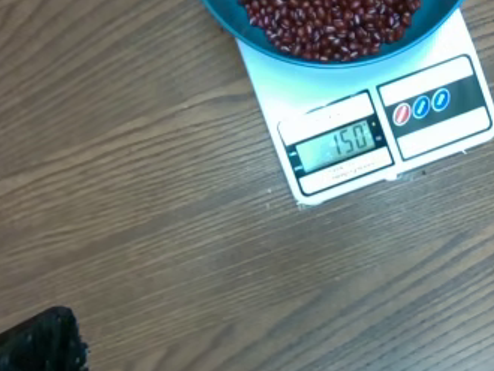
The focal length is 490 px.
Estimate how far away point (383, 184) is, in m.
0.35
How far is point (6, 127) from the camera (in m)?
0.36
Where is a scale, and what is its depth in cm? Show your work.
Location: (364, 120)
Edges: (267, 127), (477, 58)
Apparent size = √((477 − 267)² + (127 − 58)²) = 221 px
Actual size ≈ 15.3 cm
Depth = focal length × actual size ÷ apparent size = 490 × 15.3 ÷ 221 = 33.9 cm
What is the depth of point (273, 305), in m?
0.35
